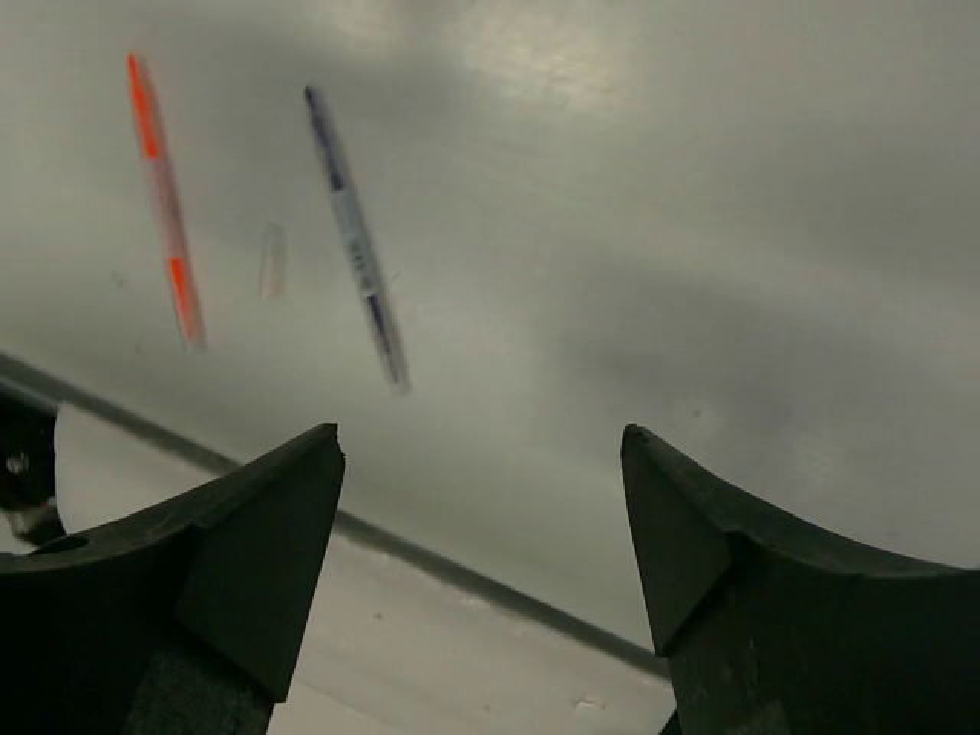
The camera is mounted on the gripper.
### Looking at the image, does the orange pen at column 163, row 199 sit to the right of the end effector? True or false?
False

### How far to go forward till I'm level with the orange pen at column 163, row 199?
17.4 centimeters or so.

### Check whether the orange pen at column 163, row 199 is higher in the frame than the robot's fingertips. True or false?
True.

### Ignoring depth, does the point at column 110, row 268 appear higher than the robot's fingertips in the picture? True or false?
True.

